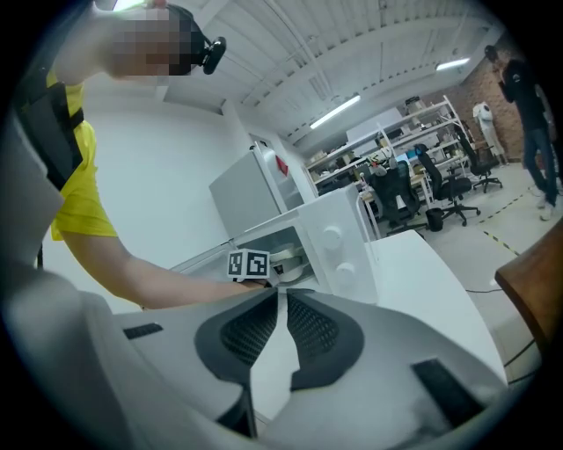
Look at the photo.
Is the distance from the camera to the spot at pixel x=342, y=143 smaller than the distance from the camera to the spot at pixel x=244, y=276?
=> no
How far from the camera would you say the spot at pixel x=335, y=231 is?
=> about 21.2 cm
Say the depth of the spot at pixel x=264, y=220.
=> about 85.9 cm
